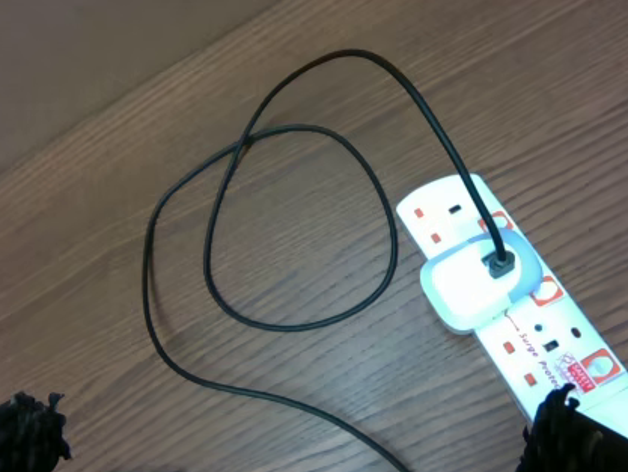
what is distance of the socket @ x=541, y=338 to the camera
Estimated at 31.1 centimetres.
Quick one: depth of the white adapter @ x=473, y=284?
Maybe 30.0 centimetres.
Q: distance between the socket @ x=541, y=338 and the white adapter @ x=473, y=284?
Best guess: 6.0 centimetres.
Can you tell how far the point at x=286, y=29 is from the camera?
It's about 47.2 centimetres away.
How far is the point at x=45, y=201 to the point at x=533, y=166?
~44.7 centimetres
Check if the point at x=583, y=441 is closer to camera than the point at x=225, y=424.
yes
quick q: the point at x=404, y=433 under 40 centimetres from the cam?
yes
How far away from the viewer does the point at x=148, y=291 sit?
41.8 centimetres from the camera.
